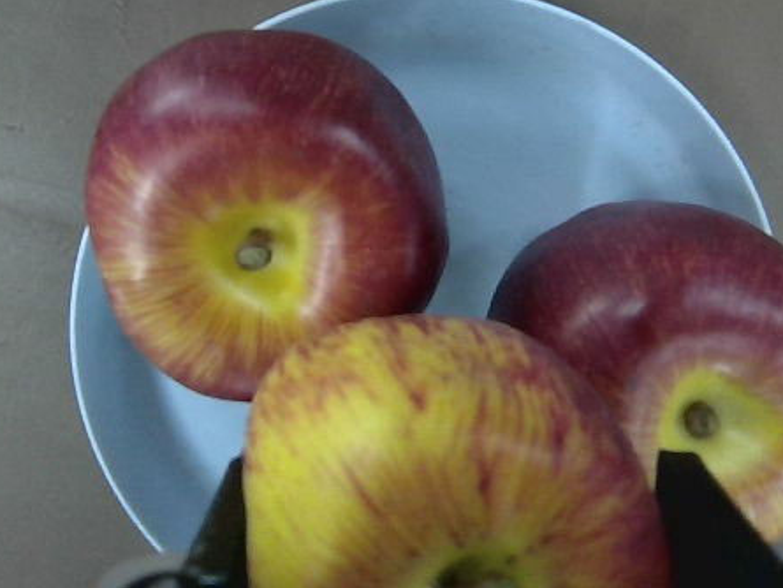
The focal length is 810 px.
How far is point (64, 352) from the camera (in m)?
0.23
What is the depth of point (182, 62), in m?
0.16
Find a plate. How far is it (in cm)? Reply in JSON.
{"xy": [551, 122], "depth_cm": 21.0}
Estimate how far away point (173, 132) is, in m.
0.15
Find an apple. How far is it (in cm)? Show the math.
Pixel: (266, 198)
Edges: (102, 277), (415, 117)
Size in pixels = √((415 − 102)² + (277 − 117)²) = 352 px
True size ≈ 6.9 cm
Distance = focal length × true size / size in pixels = 810 × 6.9 / 352 = 15.9 cm
